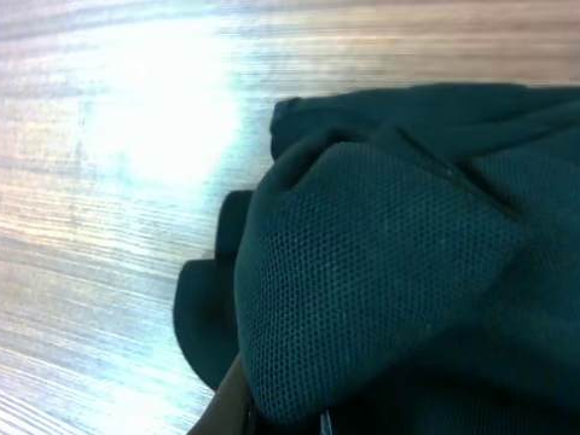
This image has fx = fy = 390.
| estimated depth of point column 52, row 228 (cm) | 27 |
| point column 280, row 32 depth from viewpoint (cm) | 20 |
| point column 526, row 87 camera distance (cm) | 16 |
